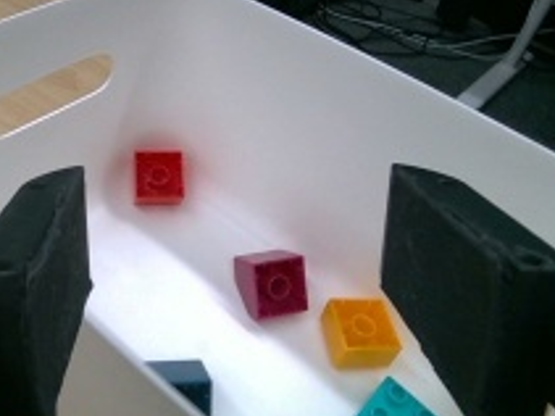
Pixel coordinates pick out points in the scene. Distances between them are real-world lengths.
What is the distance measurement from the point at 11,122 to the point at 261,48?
0.218 meters

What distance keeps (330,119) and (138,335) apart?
15.4 cm

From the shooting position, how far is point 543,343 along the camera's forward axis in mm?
76

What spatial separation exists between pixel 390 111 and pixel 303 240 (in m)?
0.108

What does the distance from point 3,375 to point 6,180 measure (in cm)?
24.4

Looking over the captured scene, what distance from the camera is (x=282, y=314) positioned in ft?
1.059

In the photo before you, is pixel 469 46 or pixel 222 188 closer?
pixel 222 188

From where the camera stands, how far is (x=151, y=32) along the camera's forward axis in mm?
311

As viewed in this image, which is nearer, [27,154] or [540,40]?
[27,154]

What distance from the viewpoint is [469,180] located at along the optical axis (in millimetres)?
271

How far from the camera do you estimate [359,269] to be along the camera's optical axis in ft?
1.116

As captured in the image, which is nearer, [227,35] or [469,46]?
[227,35]

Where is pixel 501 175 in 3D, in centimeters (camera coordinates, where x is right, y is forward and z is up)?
(9.4, 26.1, 1.5)

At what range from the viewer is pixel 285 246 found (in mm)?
363

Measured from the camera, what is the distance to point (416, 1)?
90.29 inches

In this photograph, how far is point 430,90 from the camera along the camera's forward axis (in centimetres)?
26.2

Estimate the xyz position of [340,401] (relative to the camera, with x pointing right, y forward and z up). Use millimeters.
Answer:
(31, 311, -99)

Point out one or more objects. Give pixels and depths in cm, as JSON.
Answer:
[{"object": "bin", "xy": [27, 48], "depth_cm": 25.2}]
